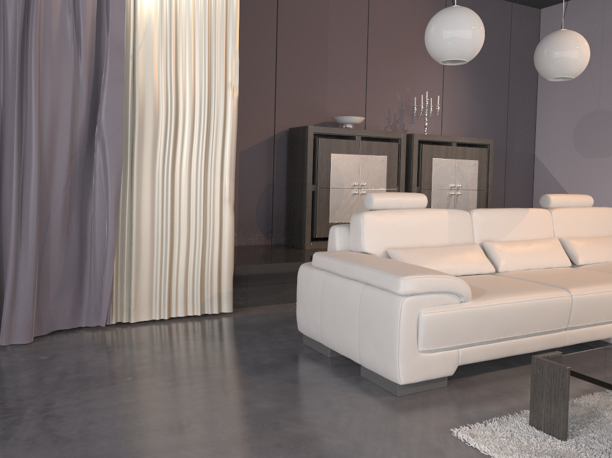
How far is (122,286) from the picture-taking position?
346 cm

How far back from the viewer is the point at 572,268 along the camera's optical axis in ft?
12.0

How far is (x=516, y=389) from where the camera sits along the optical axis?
2621mm

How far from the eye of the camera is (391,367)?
2.48 m

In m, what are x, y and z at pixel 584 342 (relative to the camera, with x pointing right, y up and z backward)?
(1.62, -0.66, -3.35)

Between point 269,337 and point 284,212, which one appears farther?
point 284,212

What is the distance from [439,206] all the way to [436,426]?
3634 mm

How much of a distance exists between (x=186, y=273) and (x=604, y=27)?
5.20m

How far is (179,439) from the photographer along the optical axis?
6.70 ft

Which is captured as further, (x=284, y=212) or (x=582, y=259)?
(x=284, y=212)

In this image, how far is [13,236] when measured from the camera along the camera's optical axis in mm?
2956

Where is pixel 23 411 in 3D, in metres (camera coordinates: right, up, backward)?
(-1.10, -0.71, -2.23)

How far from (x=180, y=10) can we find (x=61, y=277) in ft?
5.79

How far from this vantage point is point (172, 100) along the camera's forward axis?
3.48m

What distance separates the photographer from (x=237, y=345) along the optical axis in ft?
10.3

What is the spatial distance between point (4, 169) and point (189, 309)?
139cm

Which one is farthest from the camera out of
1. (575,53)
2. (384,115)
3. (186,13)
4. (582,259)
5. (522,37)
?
(522,37)

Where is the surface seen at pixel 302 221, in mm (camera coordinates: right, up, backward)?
(-31, 66, -4960)

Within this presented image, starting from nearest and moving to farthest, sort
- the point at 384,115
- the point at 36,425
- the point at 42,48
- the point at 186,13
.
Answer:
the point at 36,425 < the point at 42,48 < the point at 186,13 < the point at 384,115

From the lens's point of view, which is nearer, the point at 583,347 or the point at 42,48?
the point at 42,48

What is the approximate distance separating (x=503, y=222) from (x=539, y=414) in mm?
1643

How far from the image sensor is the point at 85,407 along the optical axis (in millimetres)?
2281

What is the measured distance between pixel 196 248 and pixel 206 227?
0.49 ft
